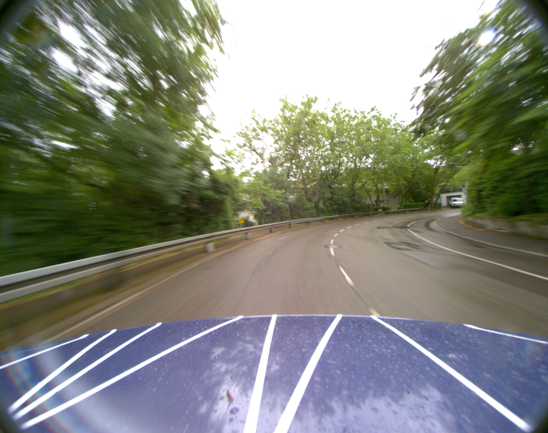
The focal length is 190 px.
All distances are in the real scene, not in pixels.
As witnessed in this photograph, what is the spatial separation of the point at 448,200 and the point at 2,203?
60591mm

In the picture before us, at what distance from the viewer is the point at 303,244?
10.5 metres

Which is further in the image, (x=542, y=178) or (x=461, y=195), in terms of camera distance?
(x=461, y=195)

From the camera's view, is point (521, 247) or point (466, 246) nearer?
point (521, 247)

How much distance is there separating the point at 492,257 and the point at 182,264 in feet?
34.4

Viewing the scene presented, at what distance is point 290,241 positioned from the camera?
11.8 m

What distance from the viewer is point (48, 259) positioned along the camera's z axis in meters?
5.18

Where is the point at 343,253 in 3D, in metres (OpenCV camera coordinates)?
(2.78, 1.42, 7.87)

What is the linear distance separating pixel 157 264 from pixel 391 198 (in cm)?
5939

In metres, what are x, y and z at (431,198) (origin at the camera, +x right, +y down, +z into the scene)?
(37.35, -4.90, 45.83)

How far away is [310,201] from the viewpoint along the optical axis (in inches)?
1057

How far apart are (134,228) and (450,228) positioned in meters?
18.4

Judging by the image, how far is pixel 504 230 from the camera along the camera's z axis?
9533mm

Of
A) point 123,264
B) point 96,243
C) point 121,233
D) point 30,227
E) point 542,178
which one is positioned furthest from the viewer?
point 542,178

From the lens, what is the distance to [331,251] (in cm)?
838

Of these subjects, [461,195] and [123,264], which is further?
[461,195]

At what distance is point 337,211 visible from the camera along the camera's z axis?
32.1 meters

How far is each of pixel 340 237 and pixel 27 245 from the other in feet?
42.2

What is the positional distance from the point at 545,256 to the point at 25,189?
1509 centimetres

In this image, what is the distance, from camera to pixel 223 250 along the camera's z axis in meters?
8.79

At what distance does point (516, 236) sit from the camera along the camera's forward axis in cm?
890

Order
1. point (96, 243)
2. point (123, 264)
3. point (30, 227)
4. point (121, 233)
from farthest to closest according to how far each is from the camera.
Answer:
point (121, 233) → point (96, 243) → point (30, 227) → point (123, 264)

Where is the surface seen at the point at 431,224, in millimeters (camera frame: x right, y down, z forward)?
(13711, 474, 16904)
